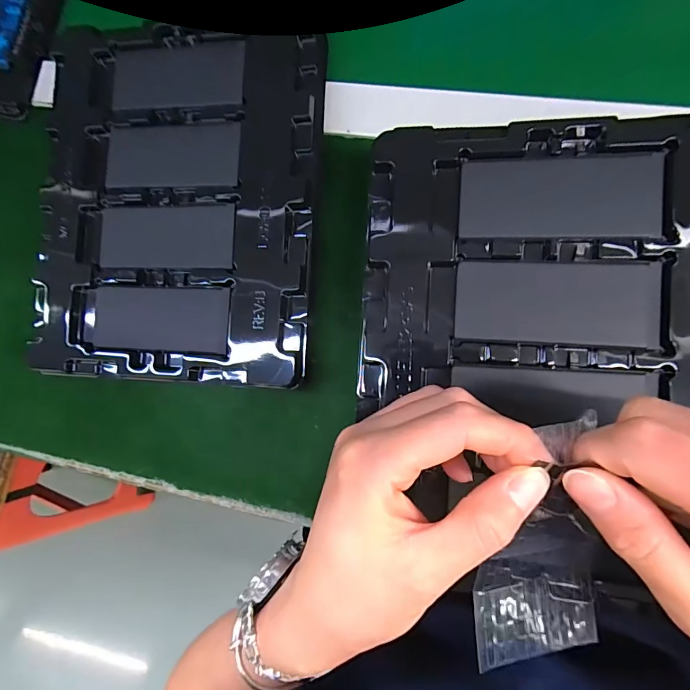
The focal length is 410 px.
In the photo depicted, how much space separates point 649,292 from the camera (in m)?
0.23

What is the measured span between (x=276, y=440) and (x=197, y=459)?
6.8cm

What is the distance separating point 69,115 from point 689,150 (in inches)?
16.96

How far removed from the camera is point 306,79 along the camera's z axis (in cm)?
30.4

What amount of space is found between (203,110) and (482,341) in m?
0.27

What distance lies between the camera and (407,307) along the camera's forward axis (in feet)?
0.83

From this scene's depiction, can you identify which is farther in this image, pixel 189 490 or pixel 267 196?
pixel 189 490

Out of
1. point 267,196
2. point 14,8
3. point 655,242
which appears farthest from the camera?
point 14,8

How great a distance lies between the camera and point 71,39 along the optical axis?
0.32 m

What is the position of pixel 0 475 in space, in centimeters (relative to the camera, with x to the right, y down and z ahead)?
(-56.0, 21.1, 67.4)

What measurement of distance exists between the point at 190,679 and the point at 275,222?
0.31 m

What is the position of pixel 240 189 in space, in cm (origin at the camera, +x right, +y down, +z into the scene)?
(-7.6, -11.3, 30.3)

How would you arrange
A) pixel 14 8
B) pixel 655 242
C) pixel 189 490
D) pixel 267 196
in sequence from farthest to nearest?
pixel 14 8 > pixel 189 490 > pixel 267 196 > pixel 655 242

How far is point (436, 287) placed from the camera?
25.2 centimetres

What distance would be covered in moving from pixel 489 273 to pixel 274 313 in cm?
14.5

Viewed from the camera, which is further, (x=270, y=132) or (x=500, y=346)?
(x=270, y=132)

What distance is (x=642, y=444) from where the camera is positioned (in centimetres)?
13.1

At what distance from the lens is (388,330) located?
0.828 feet

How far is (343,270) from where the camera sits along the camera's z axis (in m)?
0.32

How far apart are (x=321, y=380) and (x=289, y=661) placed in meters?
0.18

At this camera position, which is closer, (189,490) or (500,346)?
(500,346)

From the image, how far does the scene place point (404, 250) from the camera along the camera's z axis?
0.25m

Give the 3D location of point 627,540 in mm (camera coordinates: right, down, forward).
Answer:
(93, 65, 137)
